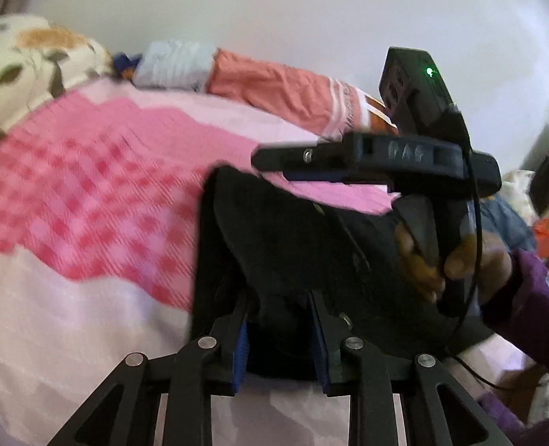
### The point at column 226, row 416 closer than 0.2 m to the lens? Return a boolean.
True

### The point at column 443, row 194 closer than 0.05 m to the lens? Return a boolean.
False

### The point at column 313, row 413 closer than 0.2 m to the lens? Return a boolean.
True

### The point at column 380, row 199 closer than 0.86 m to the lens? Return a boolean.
True

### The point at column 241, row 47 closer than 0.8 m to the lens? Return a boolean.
True

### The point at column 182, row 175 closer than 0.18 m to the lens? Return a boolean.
False

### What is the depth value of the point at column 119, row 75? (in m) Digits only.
0.345

